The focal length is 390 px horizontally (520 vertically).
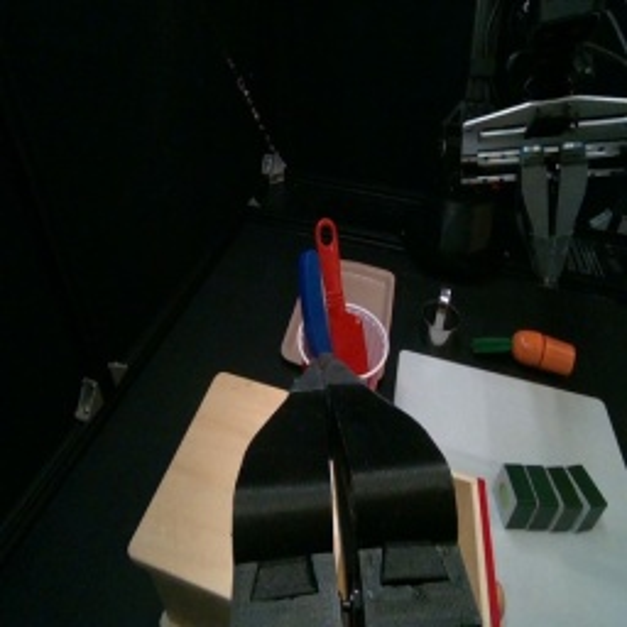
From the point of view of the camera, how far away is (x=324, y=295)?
430 millimetres

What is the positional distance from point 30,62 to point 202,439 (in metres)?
0.281

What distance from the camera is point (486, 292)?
63.0cm

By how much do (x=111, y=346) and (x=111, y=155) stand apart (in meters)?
0.173

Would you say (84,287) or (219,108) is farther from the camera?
(219,108)

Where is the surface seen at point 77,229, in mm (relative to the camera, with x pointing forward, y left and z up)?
(397, 248, 69)

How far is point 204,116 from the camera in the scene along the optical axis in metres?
0.571

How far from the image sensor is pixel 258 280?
2.099 feet

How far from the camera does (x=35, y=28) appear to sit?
323mm

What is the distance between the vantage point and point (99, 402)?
457mm

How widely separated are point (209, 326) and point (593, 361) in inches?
21.92

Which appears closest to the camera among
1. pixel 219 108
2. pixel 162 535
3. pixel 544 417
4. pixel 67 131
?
pixel 162 535

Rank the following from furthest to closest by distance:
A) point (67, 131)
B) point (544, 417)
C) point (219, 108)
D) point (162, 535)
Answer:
point (219, 108) > point (544, 417) > point (67, 131) > point (162, 535)

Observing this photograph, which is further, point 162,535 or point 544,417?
point 544,417

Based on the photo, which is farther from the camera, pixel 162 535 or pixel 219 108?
pixel 219 108

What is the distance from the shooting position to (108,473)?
1.405ft

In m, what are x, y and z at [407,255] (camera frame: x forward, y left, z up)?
(0.688, -0.166, 0.082)

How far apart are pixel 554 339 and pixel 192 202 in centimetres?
56.6

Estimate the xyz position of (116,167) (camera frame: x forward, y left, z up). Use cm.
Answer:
(43.2, 22.5, 12.7)

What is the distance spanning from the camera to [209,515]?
11.43 inches

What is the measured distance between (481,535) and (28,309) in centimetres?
43.1

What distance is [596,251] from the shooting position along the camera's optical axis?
2.329 ft

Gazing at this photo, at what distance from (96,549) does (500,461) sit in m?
0.442
